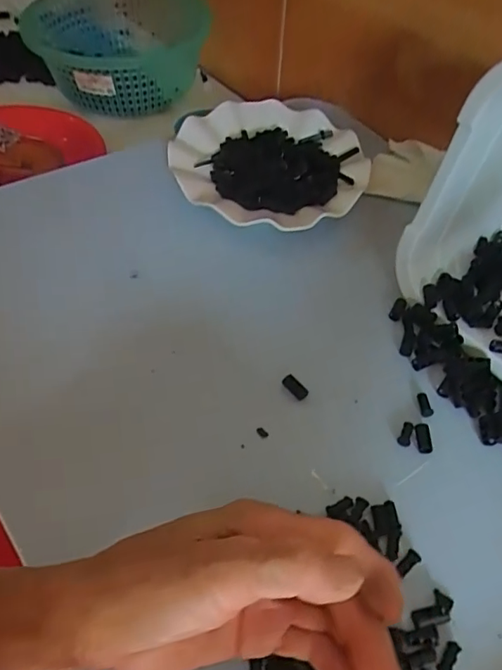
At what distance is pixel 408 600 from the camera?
271 mm

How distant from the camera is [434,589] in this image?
0.276 meters

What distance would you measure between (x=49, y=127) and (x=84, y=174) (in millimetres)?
245

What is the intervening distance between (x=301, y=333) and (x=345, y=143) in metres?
0.223

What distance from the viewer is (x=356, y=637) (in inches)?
8.40

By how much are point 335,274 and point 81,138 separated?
0.416 m

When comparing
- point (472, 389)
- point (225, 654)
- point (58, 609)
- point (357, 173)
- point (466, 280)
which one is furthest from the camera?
point (357, 173)

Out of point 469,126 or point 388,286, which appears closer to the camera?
point 469,126

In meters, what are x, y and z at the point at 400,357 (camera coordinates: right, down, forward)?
(0.108, 0.017, 0.370)

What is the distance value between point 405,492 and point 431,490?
1.7 cm

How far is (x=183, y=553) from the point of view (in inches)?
7.81

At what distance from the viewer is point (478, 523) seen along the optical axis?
0.996ft

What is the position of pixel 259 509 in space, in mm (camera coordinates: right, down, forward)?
(4, 77, 225)

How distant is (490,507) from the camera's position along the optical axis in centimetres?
31.0

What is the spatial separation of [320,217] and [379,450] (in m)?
0.199

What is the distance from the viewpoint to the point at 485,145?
0.333 metres

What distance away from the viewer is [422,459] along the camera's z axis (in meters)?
0.324

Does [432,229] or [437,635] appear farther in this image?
[432,229]

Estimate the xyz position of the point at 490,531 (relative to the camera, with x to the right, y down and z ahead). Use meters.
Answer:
(0.141, 0.116, 0.301)

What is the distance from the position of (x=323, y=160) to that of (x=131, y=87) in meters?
0.323

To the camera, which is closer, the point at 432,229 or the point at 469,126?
the point at 469,126

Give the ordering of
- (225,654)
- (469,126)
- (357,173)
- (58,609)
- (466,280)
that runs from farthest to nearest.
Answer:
(357,173)
(466,280)
(469,126)
(225,654)
(58,609)

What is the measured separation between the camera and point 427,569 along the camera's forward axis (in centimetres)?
28.3
